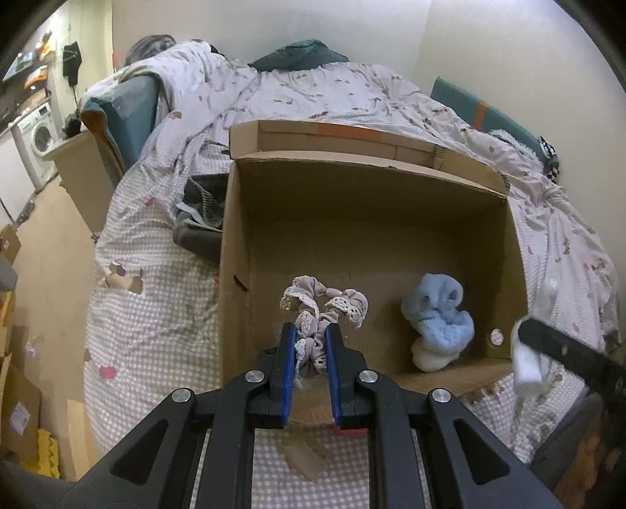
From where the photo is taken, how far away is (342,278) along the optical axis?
25.4 centimetres

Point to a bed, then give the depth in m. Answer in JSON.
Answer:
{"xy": [164, 313], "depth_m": 0.235}

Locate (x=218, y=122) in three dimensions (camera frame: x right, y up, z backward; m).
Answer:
(-0.248, 0.388, -0.535)

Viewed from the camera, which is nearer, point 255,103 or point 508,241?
point 508,241

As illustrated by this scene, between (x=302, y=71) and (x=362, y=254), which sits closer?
(x=362, y=254)

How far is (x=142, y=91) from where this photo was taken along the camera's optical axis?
32.1cm

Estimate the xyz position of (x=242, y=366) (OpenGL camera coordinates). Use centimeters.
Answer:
(-5.4, -8.1, -17.8)

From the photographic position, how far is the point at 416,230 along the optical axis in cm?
28.0

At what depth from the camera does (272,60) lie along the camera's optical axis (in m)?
0.954

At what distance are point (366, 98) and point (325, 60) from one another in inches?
18.42

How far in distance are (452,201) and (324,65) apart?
131.8 centimetres

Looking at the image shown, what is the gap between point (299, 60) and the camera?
968mm

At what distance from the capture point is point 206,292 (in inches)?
10.02

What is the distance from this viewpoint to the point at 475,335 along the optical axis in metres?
0.243

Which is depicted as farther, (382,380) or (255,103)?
(255,103)

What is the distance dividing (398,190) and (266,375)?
19.3 cm

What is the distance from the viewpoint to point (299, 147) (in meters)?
0.315

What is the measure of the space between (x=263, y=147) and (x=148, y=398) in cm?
34.4
